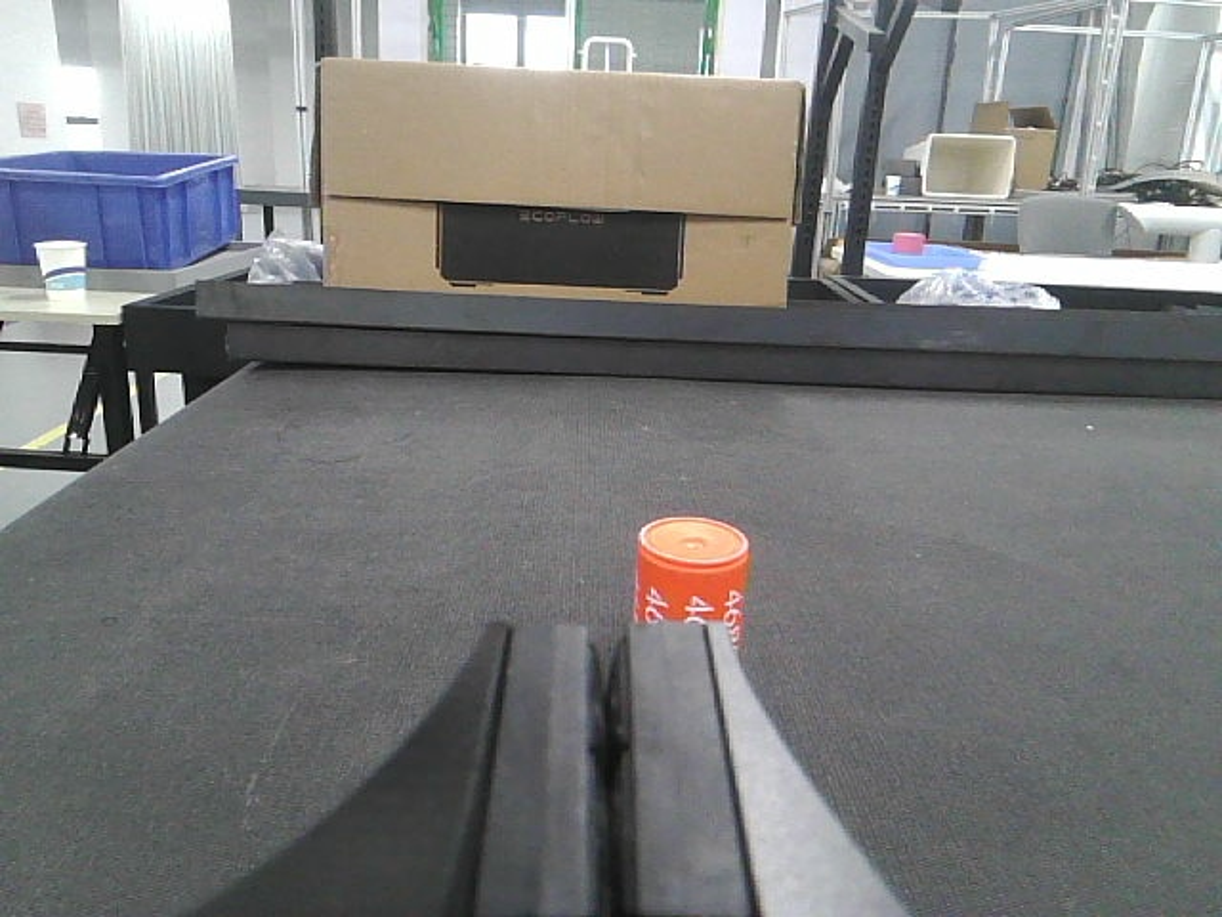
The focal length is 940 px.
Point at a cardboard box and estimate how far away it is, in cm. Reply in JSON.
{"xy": [560, 180], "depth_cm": 86.9}
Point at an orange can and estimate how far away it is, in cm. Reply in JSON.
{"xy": [692, 579], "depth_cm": 36.7}
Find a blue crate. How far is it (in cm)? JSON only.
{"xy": [119, 209], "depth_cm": 129.2}
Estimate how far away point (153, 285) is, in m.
1.310
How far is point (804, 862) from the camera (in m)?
0.071
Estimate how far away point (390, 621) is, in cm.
45.2
